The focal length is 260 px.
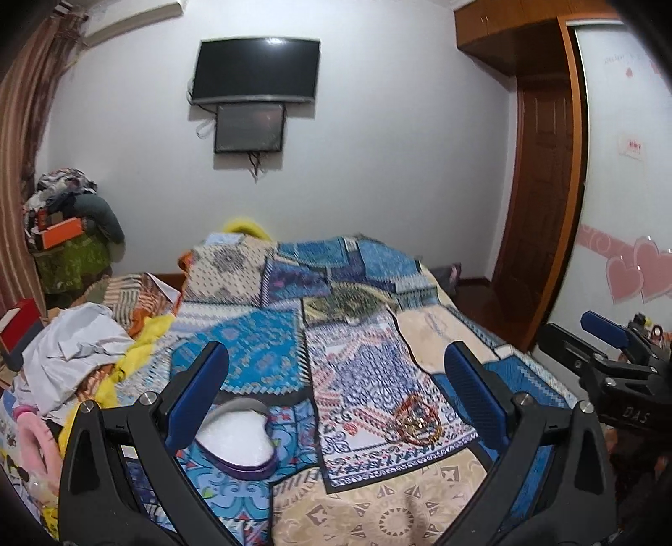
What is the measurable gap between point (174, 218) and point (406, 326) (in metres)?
1.50

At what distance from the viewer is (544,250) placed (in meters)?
1.45

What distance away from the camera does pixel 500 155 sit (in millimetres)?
1737

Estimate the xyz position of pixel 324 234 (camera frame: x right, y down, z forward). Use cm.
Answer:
(-7.5, -23.8, 166.1)

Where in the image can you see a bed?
(420,504)

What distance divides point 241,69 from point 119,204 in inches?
44.26

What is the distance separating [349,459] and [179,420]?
210 mm

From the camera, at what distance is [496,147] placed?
170.1 cm

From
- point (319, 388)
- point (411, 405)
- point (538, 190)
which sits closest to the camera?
point (411, 405)

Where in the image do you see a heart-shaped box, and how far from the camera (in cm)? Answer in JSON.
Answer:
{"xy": [239, 441], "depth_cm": 22.4}

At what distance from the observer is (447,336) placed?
1.486ft

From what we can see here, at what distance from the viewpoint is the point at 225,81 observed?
1.06 meters

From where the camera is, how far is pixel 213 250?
70.1 centimetres

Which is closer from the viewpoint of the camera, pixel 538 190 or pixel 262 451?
pixel 262 451

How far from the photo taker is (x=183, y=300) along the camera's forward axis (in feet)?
2.00

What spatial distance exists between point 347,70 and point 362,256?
1242 mm

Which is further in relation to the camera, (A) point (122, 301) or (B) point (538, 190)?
(B) point (538, 190)

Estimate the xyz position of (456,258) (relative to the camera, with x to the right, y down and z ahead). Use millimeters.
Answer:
(1018, -113, 2029)

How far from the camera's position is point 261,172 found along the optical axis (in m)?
1.40
